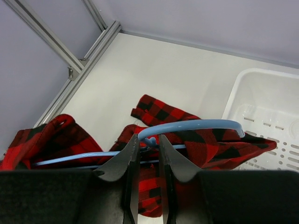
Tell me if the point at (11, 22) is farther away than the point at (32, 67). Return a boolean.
false
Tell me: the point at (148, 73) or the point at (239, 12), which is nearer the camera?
the point at (239, 12)
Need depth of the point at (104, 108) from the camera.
approx. 72.8 centimetres
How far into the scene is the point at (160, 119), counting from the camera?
approx. 63.2 centimetres
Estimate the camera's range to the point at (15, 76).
approx. 67.6 centimetres
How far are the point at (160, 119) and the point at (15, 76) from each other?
approx. 56.2 centimetres
